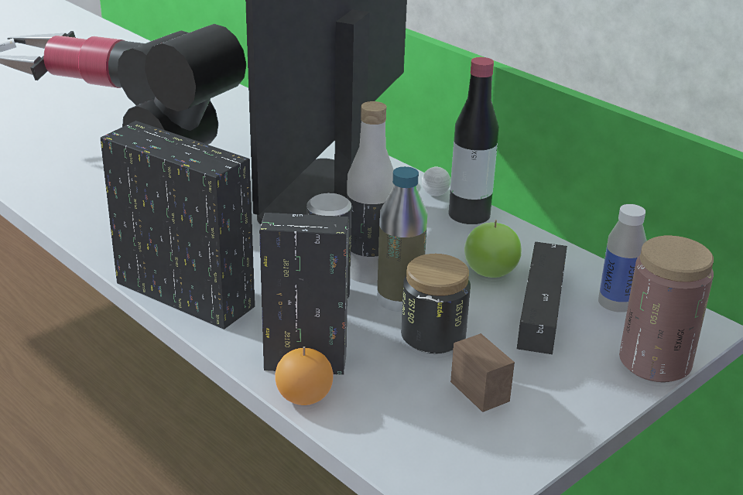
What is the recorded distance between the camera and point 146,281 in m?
1.288

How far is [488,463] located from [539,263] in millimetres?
339

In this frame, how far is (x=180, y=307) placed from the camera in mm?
1273

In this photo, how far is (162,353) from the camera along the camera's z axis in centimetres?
252.5

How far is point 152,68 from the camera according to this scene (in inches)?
51.99

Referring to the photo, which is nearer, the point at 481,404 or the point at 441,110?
the point at 481,404

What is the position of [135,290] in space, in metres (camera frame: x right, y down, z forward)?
(-0.293, 0.053, 1.309)

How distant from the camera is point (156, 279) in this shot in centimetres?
127.6

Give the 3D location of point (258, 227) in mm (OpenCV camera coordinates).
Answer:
(-157, -28, 1457)

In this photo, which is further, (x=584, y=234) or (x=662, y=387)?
(x=584, y=234)

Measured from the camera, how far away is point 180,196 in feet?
3.893

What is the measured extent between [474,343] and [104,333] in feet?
5.378

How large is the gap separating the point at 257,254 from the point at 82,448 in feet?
3.429

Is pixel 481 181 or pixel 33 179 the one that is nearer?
pixel 481 181

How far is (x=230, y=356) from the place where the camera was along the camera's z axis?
47.27 inches

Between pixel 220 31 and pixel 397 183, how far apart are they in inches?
12.76

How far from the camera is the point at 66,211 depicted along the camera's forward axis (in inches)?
58.26
